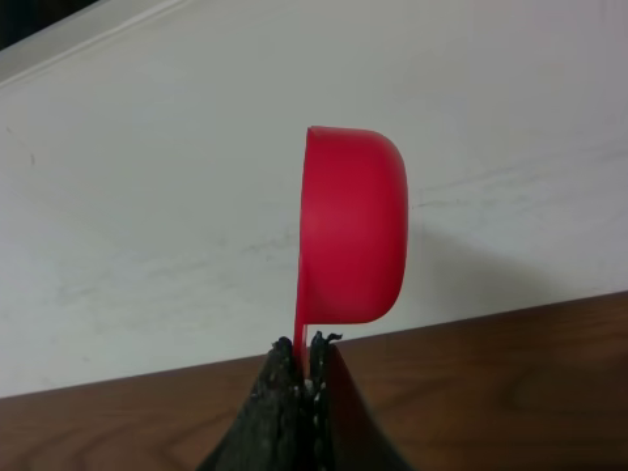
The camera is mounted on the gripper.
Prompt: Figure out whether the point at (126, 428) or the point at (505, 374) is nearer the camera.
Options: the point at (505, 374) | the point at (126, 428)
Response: the point at (505, 374)

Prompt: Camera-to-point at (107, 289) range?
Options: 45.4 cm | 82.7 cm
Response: 45.4 cm

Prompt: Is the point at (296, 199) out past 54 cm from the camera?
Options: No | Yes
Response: No

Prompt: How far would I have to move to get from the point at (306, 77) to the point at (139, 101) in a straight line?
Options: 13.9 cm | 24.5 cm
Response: 13.9 cm

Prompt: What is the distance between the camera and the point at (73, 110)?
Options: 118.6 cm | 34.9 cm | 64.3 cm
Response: 34.9 cm

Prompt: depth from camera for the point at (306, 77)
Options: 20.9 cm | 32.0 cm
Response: 32.0 cm

